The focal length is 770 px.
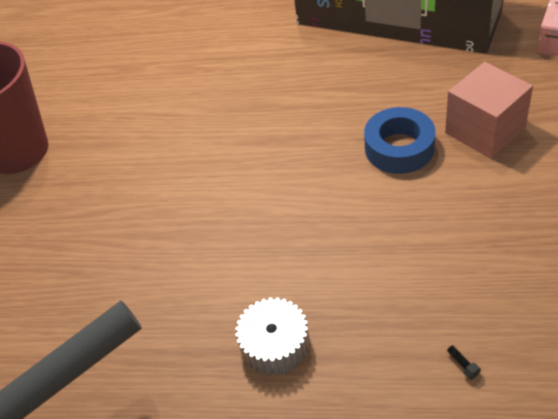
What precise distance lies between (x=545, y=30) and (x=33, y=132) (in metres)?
0.438

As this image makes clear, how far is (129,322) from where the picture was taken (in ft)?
1.498

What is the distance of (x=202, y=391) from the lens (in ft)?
1.642

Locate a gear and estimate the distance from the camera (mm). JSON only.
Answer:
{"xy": [273, 337], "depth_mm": 496}

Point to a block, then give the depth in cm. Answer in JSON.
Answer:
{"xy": [487, 109], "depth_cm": 57.1}

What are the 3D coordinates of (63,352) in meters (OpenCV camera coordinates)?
(-0.126, 0.084, 0.452)

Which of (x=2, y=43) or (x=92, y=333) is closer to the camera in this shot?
(x=92, y=333)

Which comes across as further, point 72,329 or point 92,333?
point 72,329

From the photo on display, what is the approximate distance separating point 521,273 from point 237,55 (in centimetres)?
33.7

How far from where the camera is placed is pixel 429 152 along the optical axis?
1.960ft

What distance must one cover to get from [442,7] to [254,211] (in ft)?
0.805

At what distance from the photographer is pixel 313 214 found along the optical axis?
585 mm

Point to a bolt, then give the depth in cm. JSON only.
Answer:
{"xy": [465, 363], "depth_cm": 48.4}

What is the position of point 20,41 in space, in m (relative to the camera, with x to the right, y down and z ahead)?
(-0.259, -0.167, 0.771)

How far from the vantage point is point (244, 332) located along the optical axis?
1.642 feet

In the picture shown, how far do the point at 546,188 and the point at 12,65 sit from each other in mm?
435

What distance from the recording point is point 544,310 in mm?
509

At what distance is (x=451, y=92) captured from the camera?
23.13 inches

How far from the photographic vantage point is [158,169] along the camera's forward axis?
635 millimetres
